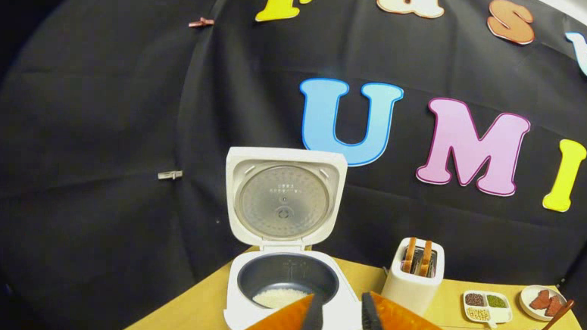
Query: Is the distance from the camera to the surface at <306, 187> smaller than the distance from the camera to the surface at <357, 245>?
A. Yes
B. No
Result: A. Yes
Query: Distance to the surface at <271, 13> exceeds distance to the rice cooker at pixel <285, 296> by how much?
A. 24.6 in
B. 12.5 in
Result: B. 12.5 in
Query: Work out how far the rice cooker at pixel <285, 296> is from the surface at <278, 193>.
A. 3.0 in
B. 10.6 in
C. 5.6 in
D. 1.6 in
Result: B. 10.6 in
Query: Let me know how far beyond the surface at <256, 233> the surface at <314, 143> sits along the viewing direction.
A. 14.6 in
B. 10.4 in
C. 20.6 in
Result: B. 10.4 in
Query: Please verify whether the lens is less than 10 in from the lid at pixel <285, 196>.
A. Yes
B. No
Result: B. No
